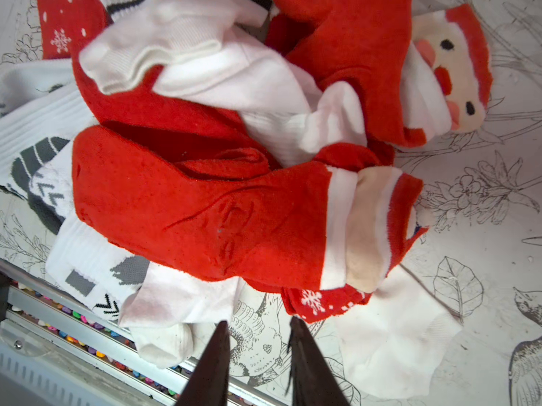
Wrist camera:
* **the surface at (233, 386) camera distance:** 24 cm.
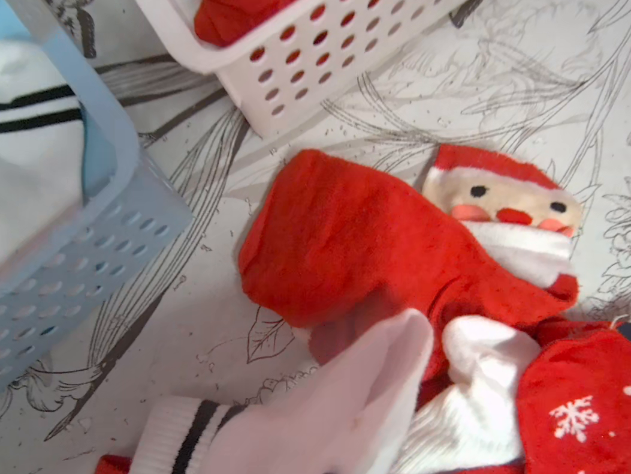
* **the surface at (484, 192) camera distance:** 20 cm.
